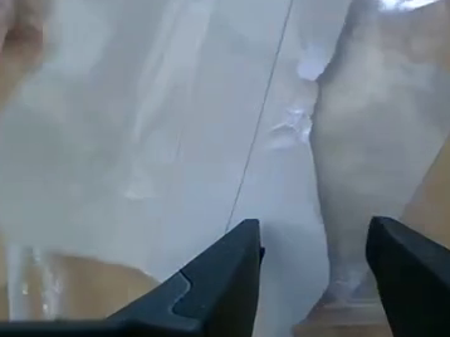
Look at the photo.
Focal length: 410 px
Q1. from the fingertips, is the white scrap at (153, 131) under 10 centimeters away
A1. yep

